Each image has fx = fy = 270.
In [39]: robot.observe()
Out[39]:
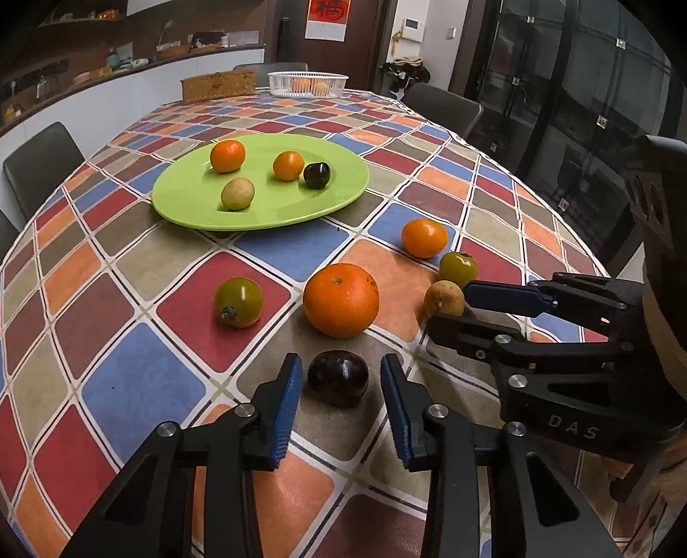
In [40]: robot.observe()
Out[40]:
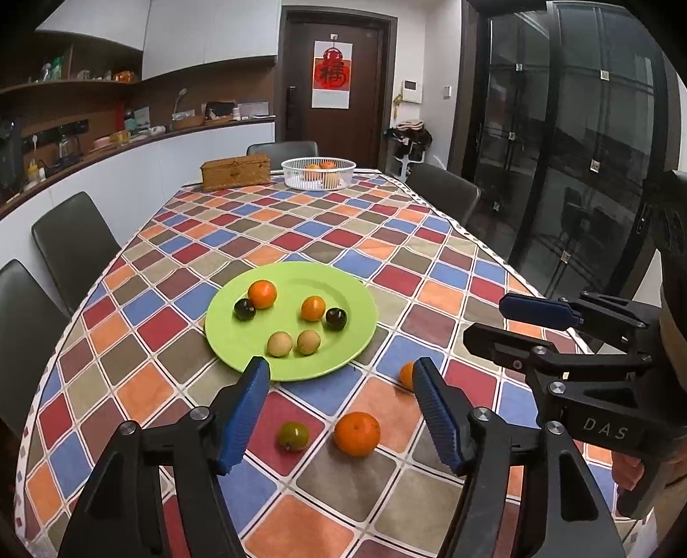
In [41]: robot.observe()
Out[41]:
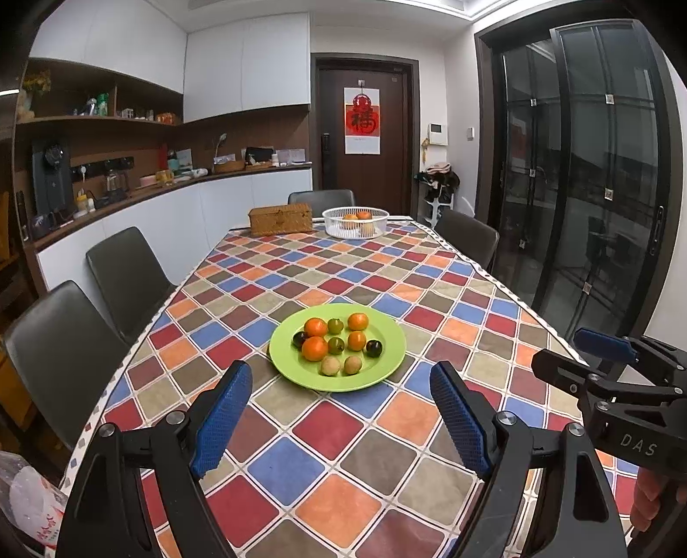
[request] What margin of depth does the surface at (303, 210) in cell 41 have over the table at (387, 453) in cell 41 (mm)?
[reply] About 774 mm.
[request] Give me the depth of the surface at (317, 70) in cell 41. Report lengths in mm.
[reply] Estimated at 1885 mm.
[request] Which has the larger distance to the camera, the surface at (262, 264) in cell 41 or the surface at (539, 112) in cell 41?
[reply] The surface at (539, 112) in cell 41 is further.
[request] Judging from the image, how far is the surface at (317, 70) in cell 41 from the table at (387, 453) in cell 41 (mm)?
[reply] Straight line: 2671 mm.
